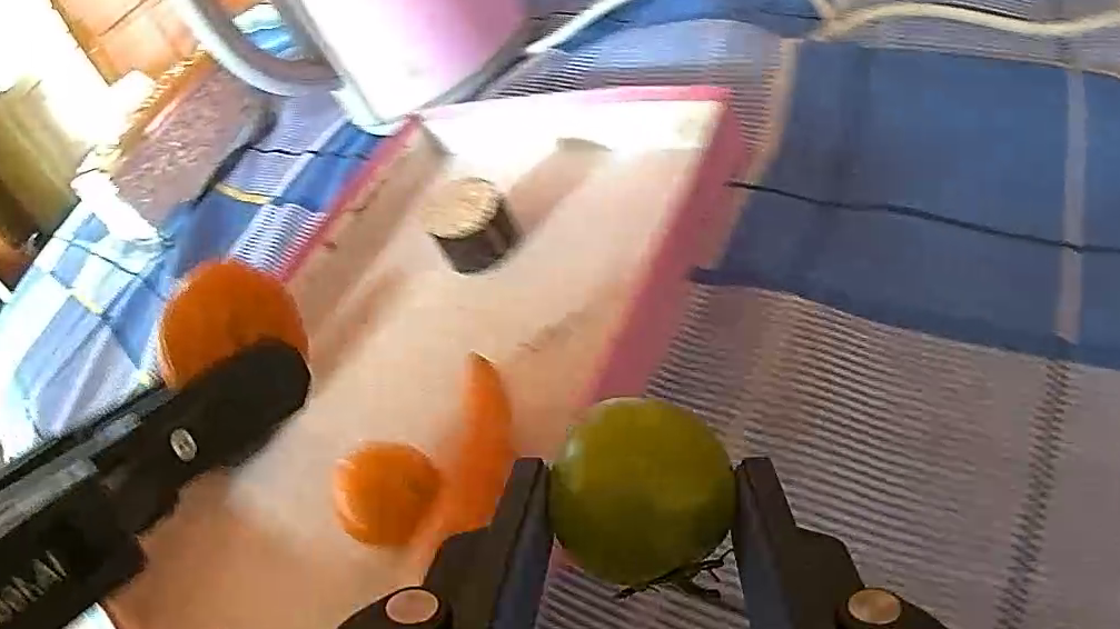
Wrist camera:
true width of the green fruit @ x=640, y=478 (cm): 3
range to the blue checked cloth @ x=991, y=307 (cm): 20
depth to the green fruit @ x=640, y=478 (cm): 11
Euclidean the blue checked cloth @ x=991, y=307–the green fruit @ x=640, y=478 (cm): 15
